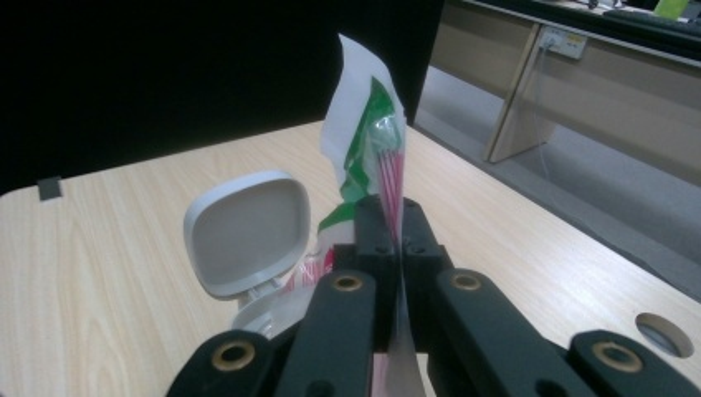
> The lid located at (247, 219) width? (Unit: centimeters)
7.4
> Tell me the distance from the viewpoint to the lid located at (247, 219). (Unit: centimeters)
20.4
